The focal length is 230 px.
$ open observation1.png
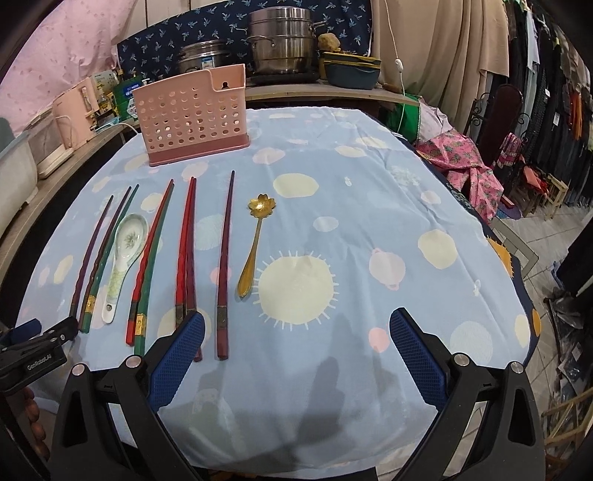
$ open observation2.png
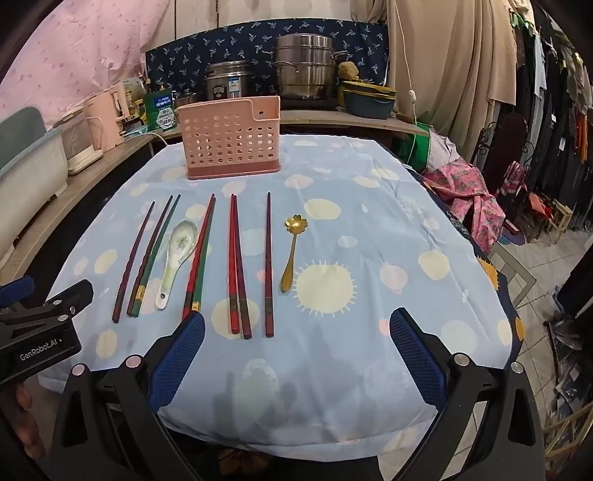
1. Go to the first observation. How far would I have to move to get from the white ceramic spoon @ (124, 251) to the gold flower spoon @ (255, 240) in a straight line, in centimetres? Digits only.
14.4
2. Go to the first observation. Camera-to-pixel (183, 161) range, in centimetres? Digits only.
32.6
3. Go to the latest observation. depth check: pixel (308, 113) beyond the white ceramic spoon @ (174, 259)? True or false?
True.
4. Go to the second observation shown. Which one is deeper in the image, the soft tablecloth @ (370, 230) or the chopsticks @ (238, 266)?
soft tablecloth
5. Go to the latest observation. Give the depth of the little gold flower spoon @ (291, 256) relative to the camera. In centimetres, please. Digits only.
26.3
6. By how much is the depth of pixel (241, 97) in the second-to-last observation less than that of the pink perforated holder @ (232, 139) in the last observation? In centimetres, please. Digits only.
7.2
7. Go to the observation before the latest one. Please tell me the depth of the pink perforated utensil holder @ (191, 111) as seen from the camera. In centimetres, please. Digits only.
27.7
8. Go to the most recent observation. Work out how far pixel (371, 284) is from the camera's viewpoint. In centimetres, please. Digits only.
23.6
